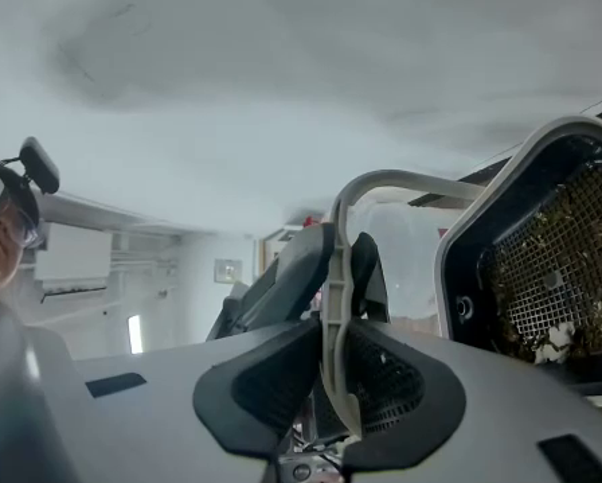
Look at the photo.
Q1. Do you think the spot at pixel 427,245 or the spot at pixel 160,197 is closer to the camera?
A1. The spot at pixel 427,245.

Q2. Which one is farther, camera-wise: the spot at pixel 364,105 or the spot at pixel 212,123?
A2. The spot at pixel 212,123.

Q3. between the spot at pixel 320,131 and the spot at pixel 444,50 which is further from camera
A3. The spot at pixel 320,131.

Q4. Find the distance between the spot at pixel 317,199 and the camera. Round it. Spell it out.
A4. Eighty-six centimetres.

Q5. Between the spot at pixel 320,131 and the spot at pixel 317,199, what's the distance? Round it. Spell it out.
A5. Fifty-two centimetres.

